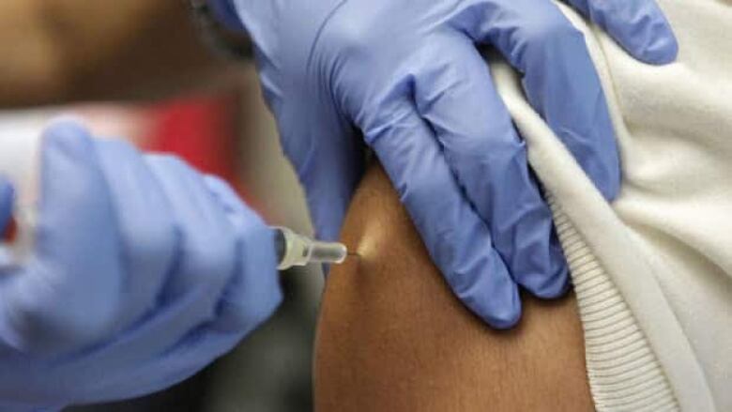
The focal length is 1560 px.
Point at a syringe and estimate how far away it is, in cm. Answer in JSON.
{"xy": [305, 250], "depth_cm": 51.5}
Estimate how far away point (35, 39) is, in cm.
61.5
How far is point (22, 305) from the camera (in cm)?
44.0
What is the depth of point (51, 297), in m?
0.43
